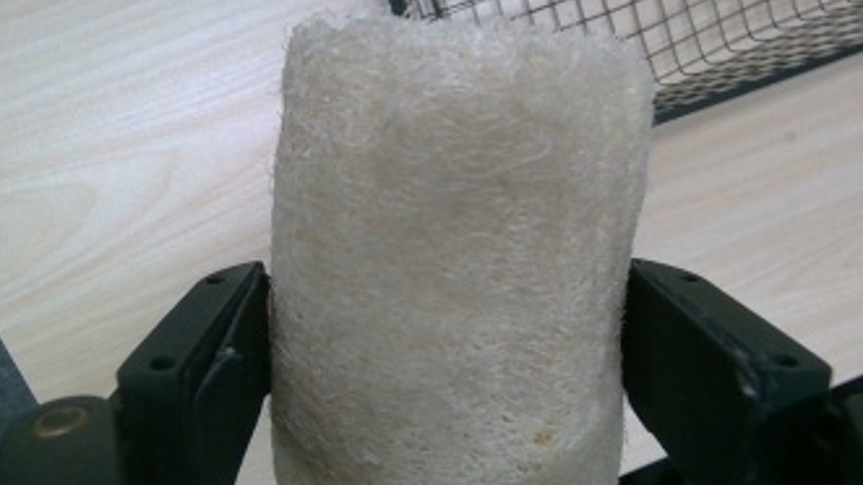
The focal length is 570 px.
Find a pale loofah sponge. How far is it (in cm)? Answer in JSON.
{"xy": [462, 157], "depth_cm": 7.1}
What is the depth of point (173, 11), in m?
0.246
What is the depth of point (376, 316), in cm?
7.7
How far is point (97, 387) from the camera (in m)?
0.278
